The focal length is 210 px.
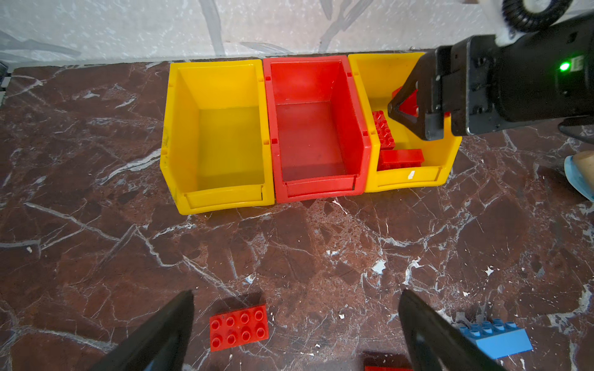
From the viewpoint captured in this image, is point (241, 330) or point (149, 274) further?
point (149, 274)

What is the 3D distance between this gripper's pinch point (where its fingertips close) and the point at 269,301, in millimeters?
192

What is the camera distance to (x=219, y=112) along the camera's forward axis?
0.342m

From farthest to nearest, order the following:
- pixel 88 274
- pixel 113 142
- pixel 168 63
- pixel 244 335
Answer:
pixel 168 63 > pixel 113 142 > pixel 88 274 > pixel 244 335

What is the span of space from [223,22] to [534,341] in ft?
2.070

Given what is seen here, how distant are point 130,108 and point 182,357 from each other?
0.385 metres

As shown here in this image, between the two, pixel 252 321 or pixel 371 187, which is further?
pixel 371 187

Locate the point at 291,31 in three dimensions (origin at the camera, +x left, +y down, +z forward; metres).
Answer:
(0.009, -0.267, 0.387)

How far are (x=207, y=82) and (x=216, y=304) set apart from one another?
0.915 feet

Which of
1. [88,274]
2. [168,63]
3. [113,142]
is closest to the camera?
[88,274]

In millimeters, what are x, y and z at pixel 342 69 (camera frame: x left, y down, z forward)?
(-66, -150, 290)

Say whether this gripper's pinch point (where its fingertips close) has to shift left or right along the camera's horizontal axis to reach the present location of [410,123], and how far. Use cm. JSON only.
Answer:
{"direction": "right", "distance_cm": 11.6}

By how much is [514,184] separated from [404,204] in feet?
0.637

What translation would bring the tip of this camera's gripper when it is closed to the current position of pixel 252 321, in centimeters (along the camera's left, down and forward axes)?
(4.8, 9.5, 14.4)

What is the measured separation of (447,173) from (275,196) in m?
0.237

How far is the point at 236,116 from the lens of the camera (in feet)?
1.120

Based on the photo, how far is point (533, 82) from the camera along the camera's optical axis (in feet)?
0.446

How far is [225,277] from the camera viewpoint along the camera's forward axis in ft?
0.878

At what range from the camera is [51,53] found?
1.195 feet

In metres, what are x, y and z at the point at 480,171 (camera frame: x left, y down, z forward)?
(-0.304, -0.020, 0.341)

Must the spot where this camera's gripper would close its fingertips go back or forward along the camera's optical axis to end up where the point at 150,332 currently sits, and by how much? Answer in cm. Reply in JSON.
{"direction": "back", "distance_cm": 2.5}

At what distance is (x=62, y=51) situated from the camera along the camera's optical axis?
1.198 ft

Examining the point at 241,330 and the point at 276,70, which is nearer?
the point at 241,330

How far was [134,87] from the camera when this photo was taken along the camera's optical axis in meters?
0.352

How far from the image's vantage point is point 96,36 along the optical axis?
35.5cm

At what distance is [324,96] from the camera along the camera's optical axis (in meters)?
0.353

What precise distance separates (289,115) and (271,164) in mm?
137
